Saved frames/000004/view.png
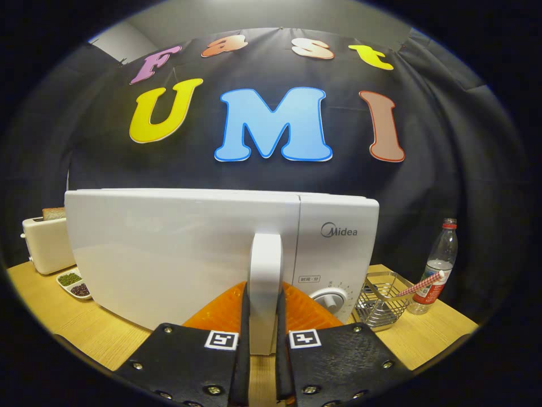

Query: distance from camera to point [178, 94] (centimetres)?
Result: 48.4 centimeters
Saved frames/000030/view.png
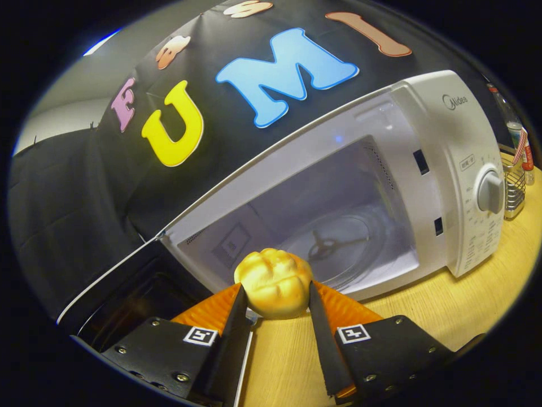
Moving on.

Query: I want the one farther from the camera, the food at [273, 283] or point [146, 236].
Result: point [146, 236]
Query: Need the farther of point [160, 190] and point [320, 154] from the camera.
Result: point [160, 190]
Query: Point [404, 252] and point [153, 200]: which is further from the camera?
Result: point [153, 200]
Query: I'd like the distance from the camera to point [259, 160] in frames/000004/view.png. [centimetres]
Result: 47.6 centimeters
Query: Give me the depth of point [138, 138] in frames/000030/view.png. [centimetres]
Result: 58.2 centimeters
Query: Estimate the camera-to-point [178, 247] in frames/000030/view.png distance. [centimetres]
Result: 21.4 centimeters
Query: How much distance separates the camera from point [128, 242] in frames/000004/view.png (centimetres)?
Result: 12.8 centimeters
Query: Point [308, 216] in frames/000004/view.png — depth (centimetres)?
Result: 13.1 centimeters
